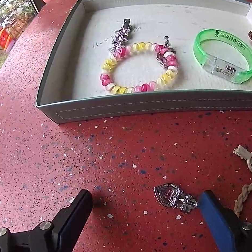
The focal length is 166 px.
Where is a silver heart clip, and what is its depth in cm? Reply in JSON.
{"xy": [171, 198], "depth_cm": 11.8}
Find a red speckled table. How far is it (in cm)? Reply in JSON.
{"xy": [36, 165], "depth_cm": 13.0}
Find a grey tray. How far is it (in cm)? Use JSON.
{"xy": [171, 105], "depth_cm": 12.5}
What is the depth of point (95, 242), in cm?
11.3
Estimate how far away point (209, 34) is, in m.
0.154
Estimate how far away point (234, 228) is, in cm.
6.8
